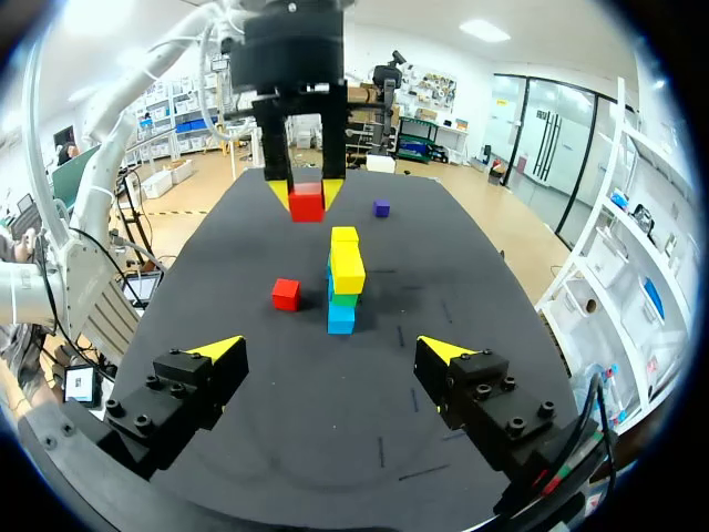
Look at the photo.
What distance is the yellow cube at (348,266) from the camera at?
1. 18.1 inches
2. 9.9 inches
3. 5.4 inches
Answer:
2.
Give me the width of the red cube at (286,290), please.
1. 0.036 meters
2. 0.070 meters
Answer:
1.
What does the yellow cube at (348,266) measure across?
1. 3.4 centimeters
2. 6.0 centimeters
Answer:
1.
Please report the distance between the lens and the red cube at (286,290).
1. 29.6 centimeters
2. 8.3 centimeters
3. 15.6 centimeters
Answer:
1.
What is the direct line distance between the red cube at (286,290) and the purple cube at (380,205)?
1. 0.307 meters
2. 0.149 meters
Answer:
1.
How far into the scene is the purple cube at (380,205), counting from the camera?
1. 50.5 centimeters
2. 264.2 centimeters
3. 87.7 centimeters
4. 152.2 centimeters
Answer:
1.
